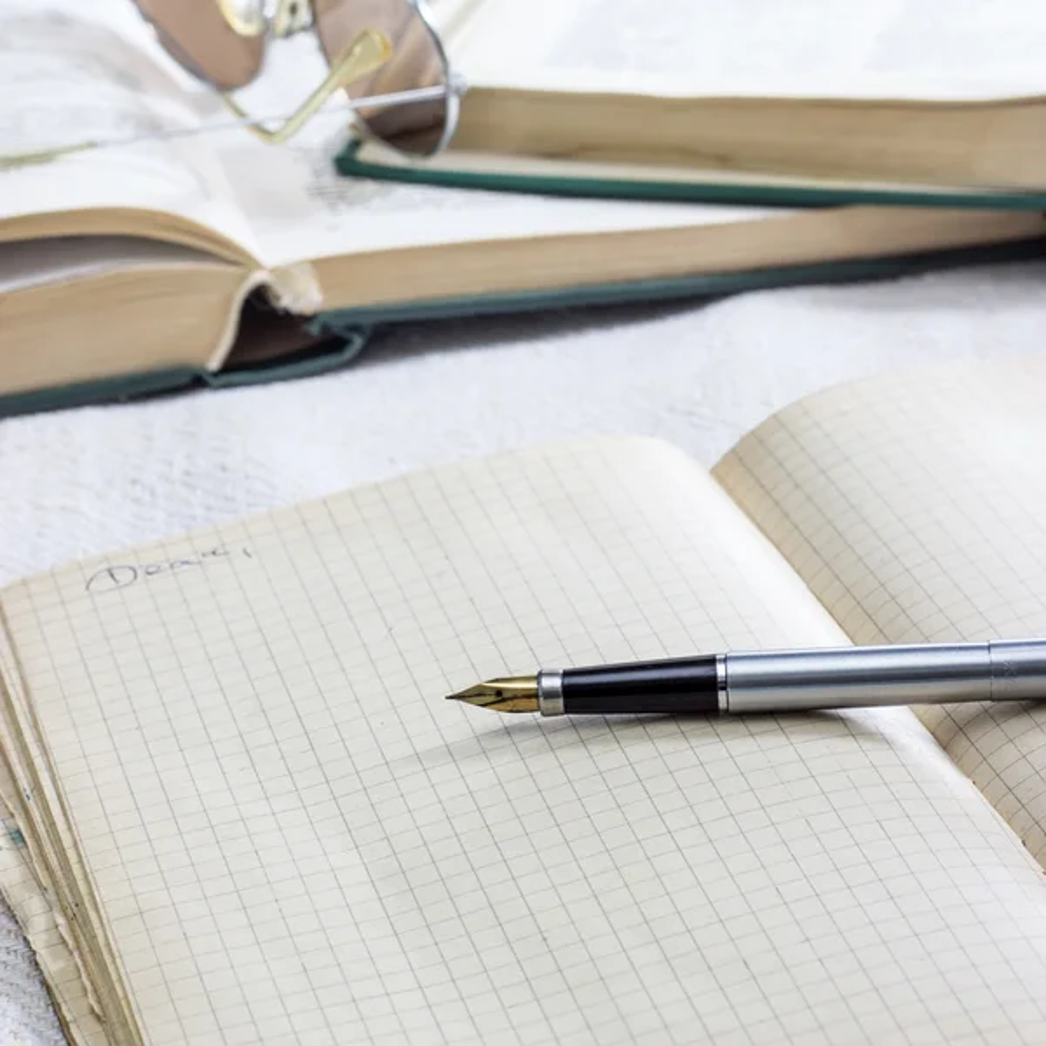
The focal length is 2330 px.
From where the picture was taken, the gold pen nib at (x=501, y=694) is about 48.8 centimetres away.
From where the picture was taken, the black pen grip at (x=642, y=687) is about 48.3 centimetres away.
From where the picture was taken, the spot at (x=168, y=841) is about 48.0 centimetres away.
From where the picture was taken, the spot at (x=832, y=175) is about 68.4 centimetres away.
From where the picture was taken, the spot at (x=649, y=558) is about 52.6 centimetres away.
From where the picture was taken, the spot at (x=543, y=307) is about 68.4 centimetres away.
